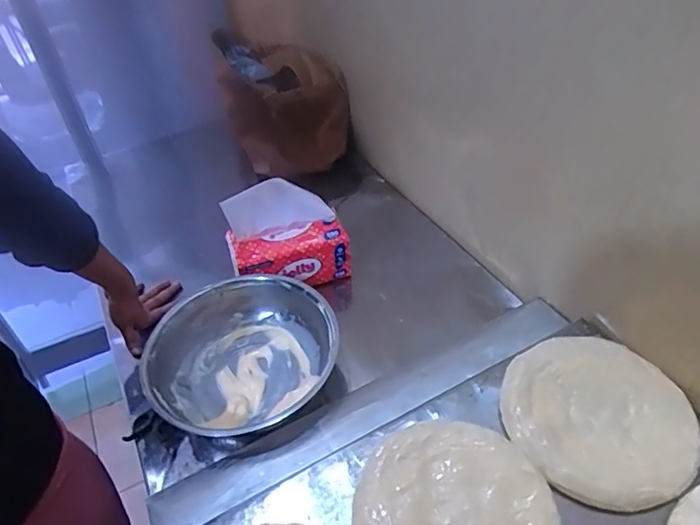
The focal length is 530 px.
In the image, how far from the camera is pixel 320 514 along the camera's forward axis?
22.13 inches

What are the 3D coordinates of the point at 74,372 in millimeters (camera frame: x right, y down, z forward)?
(-934, 373, 1806)

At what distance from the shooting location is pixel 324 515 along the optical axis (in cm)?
56.1

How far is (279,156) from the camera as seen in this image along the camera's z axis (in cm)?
119.8

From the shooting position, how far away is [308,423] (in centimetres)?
68.4

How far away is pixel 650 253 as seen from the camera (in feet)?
1.95

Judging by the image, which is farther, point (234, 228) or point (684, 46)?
point (234, 228)

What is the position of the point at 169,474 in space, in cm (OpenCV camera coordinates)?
(-23.6, 27.8, 70.0)

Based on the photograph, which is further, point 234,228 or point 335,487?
point 234,228

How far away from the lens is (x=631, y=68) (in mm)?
523

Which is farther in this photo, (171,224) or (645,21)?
(171,224)

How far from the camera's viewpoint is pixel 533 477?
0.56 m

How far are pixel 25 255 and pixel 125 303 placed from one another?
0.539 feet

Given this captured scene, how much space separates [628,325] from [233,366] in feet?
1.81

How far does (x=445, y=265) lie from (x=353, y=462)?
1.370 ft

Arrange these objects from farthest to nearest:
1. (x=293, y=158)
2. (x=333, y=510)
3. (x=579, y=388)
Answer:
(x=293, y=158)
(x=579, y=388)
(x=333, y=510)

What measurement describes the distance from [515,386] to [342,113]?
0.71 meters

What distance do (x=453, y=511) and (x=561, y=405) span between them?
0.18m

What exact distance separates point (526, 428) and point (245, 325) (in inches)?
18.06

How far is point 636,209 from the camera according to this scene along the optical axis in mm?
587

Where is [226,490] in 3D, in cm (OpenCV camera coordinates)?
(-14.7, 27.3, 63.7)

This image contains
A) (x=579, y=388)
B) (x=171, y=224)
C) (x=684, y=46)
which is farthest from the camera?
(x=171, y=224)

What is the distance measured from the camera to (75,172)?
54.65 inches
